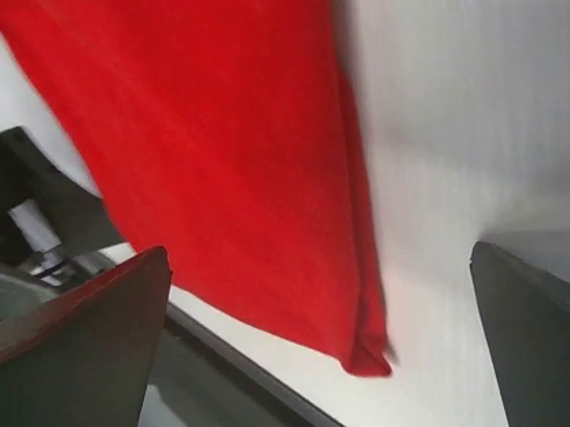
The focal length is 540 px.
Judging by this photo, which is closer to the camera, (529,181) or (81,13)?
(529,181)

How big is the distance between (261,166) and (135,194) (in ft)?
0.32

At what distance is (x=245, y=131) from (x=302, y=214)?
0.03 metres

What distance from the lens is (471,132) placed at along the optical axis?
134mm

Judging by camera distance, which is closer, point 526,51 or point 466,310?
point 526,51

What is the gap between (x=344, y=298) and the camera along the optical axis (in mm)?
183

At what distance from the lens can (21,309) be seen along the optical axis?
0.989 feet

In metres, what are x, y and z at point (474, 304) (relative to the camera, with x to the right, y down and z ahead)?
(0.058, 0.028, 0.161)

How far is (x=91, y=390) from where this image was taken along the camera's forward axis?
10.4cm

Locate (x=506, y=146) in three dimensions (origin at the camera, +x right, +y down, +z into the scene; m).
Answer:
(0.055, -0.017, 0.128)

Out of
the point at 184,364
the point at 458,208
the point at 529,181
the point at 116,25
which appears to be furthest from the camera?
the point at 184,364

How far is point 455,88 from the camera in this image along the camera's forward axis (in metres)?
0.13

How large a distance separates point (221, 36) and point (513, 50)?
0.270ft

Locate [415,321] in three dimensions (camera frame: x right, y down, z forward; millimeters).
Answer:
(46, 38, 186)

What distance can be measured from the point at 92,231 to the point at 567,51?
33.8 cm

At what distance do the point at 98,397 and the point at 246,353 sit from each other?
0.741ft

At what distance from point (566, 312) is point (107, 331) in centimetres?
8.8

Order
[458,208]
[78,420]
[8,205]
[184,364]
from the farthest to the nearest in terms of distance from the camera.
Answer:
[184,364] > [8,205] > [458,208] > [78,420]

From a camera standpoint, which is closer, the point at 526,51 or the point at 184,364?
the point at 526,51

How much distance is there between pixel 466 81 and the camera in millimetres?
129

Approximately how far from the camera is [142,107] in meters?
0.20

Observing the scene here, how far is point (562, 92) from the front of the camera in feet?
0.37

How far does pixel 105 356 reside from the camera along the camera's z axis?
0.362ft
